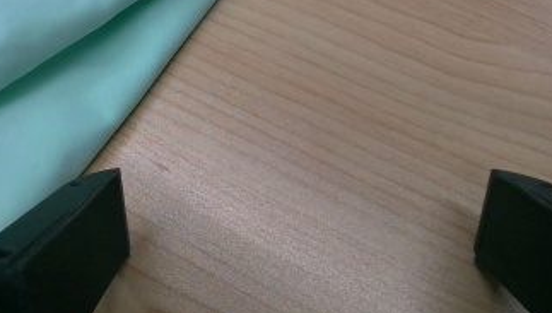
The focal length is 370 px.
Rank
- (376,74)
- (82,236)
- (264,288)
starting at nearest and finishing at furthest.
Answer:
(82,236) → (264,288) → (376,74)

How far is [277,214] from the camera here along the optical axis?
0.102m

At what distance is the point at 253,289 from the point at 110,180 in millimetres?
44

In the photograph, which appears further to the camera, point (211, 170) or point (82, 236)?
point (211, 170)

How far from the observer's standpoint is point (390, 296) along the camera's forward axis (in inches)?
3.68

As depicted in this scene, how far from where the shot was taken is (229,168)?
0.107 meters

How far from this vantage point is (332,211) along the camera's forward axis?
10.2 cm

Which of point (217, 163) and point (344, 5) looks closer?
point (217, 163)

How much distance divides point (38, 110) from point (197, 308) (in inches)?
2.80

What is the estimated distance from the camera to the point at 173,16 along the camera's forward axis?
0.125 metres

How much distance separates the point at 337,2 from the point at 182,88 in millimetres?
66

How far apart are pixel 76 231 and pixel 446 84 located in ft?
0.374

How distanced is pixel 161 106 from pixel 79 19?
0.033 m

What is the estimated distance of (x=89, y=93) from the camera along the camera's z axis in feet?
0.359

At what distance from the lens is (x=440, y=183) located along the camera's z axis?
0.350ft

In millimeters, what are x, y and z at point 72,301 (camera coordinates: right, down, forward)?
(-36, 26, 64)

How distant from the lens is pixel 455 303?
0.307ft

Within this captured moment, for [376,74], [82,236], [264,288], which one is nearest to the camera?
[82,236]

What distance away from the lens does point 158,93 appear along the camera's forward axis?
11.9cm

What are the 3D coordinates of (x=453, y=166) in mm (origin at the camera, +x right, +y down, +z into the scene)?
(52, 3, 109)

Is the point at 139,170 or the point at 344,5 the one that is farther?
the point at 344,5

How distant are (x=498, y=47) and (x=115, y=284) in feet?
0.466

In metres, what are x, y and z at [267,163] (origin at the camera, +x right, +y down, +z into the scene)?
(-0.003, 0.002, 0.108)
